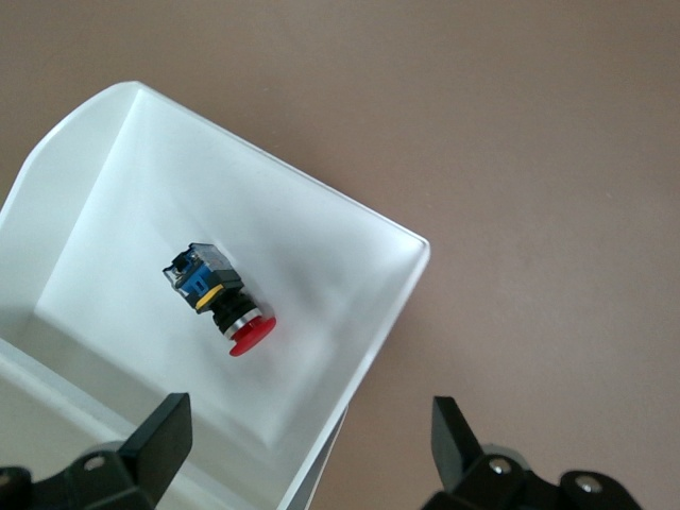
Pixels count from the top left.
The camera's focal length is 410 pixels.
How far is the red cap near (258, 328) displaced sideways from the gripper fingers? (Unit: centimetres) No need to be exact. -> left 4 centimetres
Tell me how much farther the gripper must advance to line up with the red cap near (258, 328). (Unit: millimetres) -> 114 millimetres
